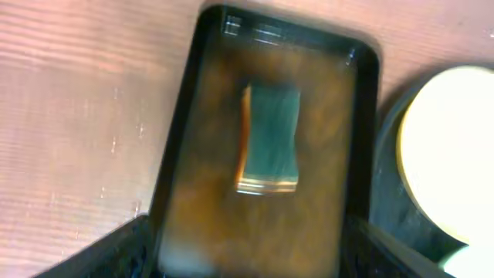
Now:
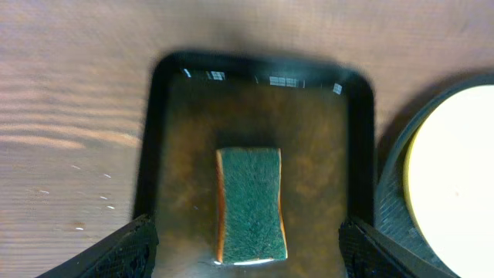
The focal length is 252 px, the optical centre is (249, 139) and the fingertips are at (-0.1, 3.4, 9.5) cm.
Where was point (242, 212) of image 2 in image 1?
[264, 139]
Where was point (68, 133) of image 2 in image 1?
[114, 60]
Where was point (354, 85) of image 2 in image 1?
[364, 56]
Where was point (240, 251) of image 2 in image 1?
[258, 170]
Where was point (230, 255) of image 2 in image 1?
[249, 172]
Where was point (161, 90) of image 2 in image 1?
[202, 35]
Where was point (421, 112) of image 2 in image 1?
[417, 83]
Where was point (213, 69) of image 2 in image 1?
[247, 25]
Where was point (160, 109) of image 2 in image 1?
[200, 50]
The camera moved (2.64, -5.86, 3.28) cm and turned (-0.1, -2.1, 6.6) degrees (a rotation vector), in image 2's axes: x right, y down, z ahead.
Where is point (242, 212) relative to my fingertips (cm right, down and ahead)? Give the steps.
Same point in image 1: (264, 139)
Lens distortion: small
Without the rotation = (264, 139) rotated by (0.1, 2.1, -6.6) degrees = (273, 136)
Shift in y = 136 − 212 = -76 px
Pixels from centre = 136 − 139 = -3 px
Depth = (focal length × move down − pixels from centre × move ahead) ÷ shift = (252 × (-5.86) − (-3) × 3.28) ÷ (-76) = (-1476.72 − (-9.84)) ÷ (-76) = -1466.88 ÷ (-76) = 19.3 cm
Right of the camera = (x − centre x) × depth ÷ focal length = (242 − 249) × 19.3 ÷ 252 = -0.5 cm
Down from the camera = (y − centre y) × depth ÷ focal length = (212 − 139) × 19.3 ÷ 252 = 5.6 cm
From the fingertips = (right, down, depth) − fingertips = (-0.5, 5.6, 19.3) − (-0.1, 3.4, 9.5) = (-0.4, 2.2, 9.8) cm
Is that point where the fingertips would close? no
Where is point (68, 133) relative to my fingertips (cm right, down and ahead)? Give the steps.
Same point in image 1: (114, 60)
Lens distortion: small
Without the rotation = (114, 60) rotated by (0.1, 2.1, -6.6) degrees = (118, 76)
Shift in y = 76 − 133 = -57 px
Pixels from centre = 76 − 139 = -63 px
Depth = (focal length × move down − pixels from centre × move ahead) ÷ shift = (252 × (-5.86) − (-63) × 3.28) ÷ (-57) = (-1476.72 − (-206.64)) ÷ (-57) = -1270.08 ÷ (-57) = 22.3 cm
Right of the camera ≈ -16.2 cm
Down from the camera ≈ -0.5 cm
From the fingertips = (right, down, depth) − fingertips = (-16.2, -0.5, 22.3) − (-0.1, 3.4, 9.5) = (-16.1, -3.9, 12.8) cm
Is that point where the fingertips would close? no
